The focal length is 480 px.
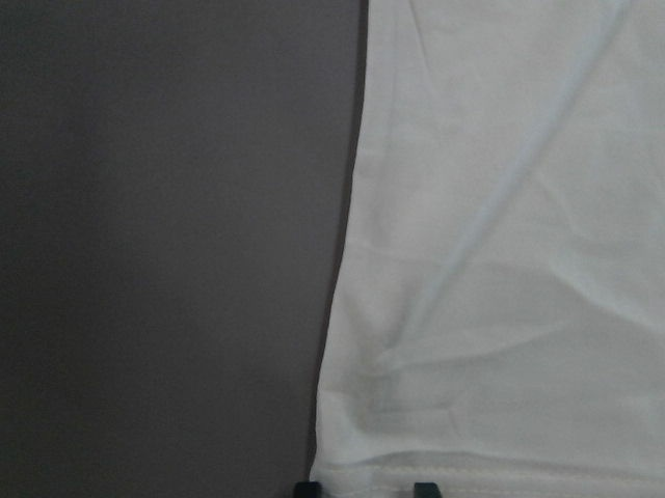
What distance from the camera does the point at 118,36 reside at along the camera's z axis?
155mm

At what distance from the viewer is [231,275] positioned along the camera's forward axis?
15.6 centimetres

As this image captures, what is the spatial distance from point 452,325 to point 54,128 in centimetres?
14.3

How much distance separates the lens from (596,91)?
167 millimetres

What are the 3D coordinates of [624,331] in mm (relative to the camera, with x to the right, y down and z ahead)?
(100, 27, 165)

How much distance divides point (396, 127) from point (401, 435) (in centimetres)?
10.1

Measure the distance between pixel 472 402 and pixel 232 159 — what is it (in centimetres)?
11.2

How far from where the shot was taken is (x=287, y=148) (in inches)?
6.23

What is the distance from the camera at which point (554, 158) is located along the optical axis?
0.542ft

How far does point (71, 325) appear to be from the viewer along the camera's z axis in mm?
152

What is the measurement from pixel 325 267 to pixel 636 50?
133mm

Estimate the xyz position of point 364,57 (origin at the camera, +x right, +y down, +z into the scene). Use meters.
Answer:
(0.010, -0.065, 0.161)

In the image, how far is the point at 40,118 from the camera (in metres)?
0.152

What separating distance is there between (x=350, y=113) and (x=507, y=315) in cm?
8.6

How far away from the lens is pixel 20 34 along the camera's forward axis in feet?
0.500

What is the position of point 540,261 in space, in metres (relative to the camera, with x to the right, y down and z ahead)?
(0.070, 0.003, 0.164)

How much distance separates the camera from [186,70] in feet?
0.513

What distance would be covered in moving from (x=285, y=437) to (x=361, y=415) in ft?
0.084
